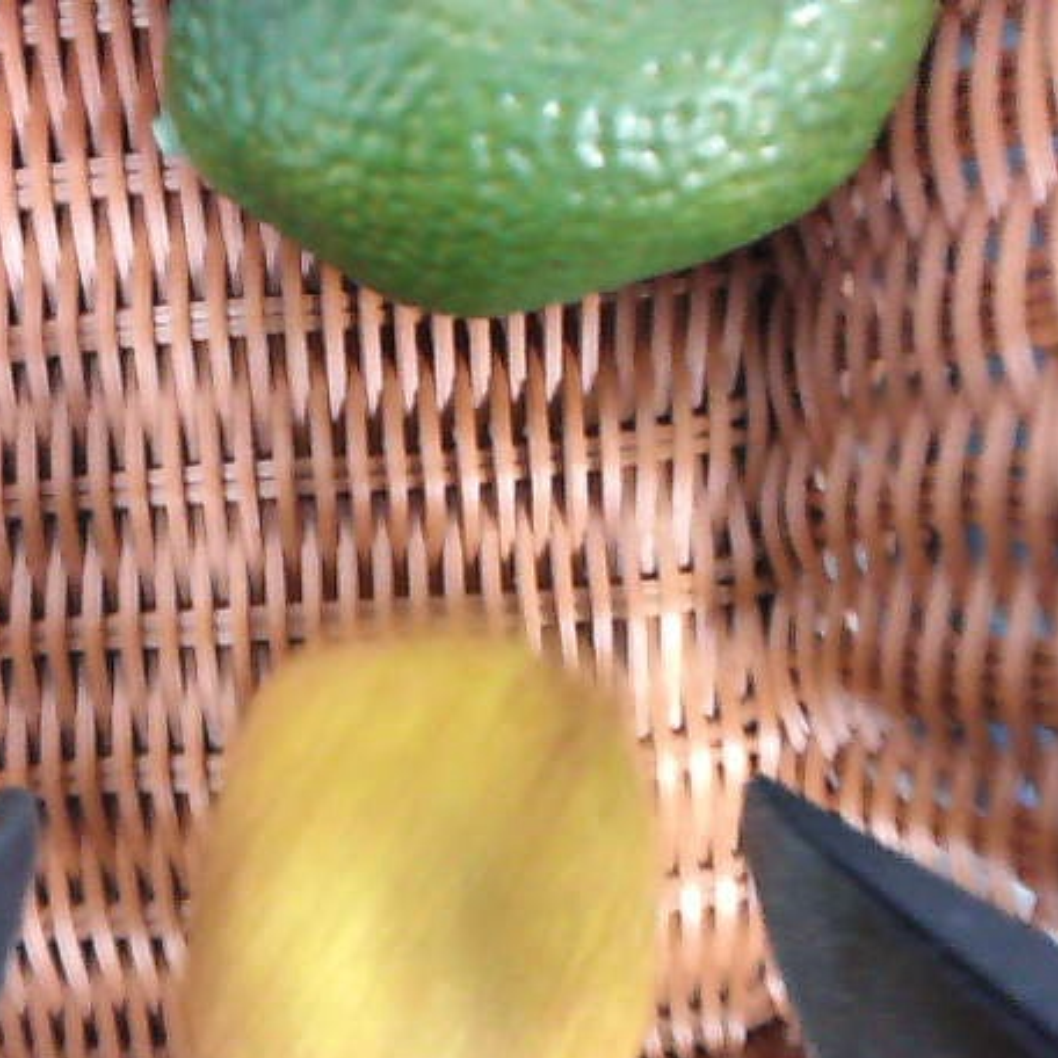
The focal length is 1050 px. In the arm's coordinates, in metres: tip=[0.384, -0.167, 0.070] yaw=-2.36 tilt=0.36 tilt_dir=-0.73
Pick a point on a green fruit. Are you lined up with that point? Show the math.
Green fruit: pixel (539, 140)
Spot straight below the gripper: (402, 811)
Error right in the picture ≈ 0.015 m
Error up in the picture ≈ 0.071 m
Picture right, in the arm's axes = (cos(yaw), sin(yaw)) = (cos(-2.36), sin(-2.36)) = (-0.710, -0.704)
Picture up, in the arm's axes = (-sin(yaw), cos(yaw)) = (0.704, -0.710)
Move = error right × picture right + error up × picture up = 0.015 × (-0.710, -0.704) + 0.071 × (0.704, -0.710) = (0.039, -0.061) m
Target = tip + move = (0.384, -0.167) + (0.039, -0.061) = (0.423, -0.228) m
Length of the move = √(0.039² + (-0.061)²) = 0.072 m
Lined up (within 0.02 m)? 0.072 ≥ 0.02, so no
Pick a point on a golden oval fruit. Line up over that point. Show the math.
Golden oval fruit: pixel (423, 892)
Spot straight below the gripper: (402, 811)
Error right in the picture ≈ 0.002 m
Error up in the picture ≈ -0.006 m
Picture right, in the arm's axes = (cos(yaw), sin(yaw)) = (cos(-2.36), sin(-2.36)) = (-0.710, -0.704)
Picture up, in the arm's axes = (-sin(yaw), cos(yaw)) = (0.704, -0.710)
Move = error right × picture right + error up × picture up = 0.002 × (-0.710, -0.704) + (-0.006) × (0.704, -0.710) = (-0.006, 0.003) m
Target = tip + move = (0.384, -0.167) + (-0.006, 0.003) = (0.378, -0.164) m
Length of the move = √((-0.006)² + 0.003²) = 0.007 m
Lined up already (within 0.02 m)? 0.007 < 0.02, so yes
